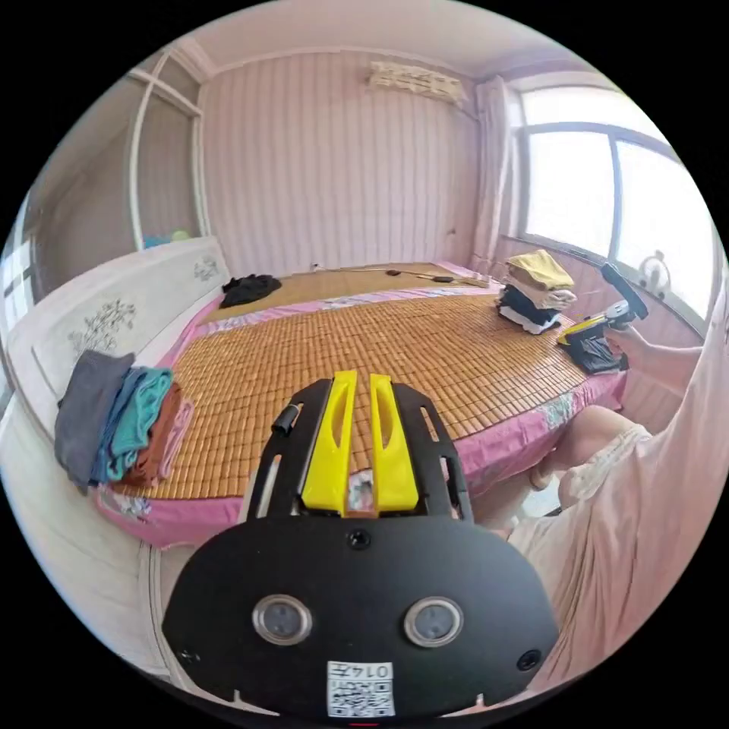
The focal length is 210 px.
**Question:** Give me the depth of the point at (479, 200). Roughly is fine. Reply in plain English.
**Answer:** Maybe 163 centimetres.

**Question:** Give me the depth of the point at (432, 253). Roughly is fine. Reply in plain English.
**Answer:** Maybe 203 centimetres.

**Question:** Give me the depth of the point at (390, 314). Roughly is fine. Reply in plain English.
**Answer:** Maybe 93 centimetres.

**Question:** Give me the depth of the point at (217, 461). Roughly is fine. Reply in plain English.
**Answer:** Maybe 39 centimetres.

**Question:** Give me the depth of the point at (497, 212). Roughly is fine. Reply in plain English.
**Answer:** Maybe 152 centimetres.

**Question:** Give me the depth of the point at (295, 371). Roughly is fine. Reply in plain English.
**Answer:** Maybe 63 centimetres.

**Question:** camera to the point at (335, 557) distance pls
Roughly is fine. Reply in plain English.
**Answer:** Estimated at 4 centimetres.

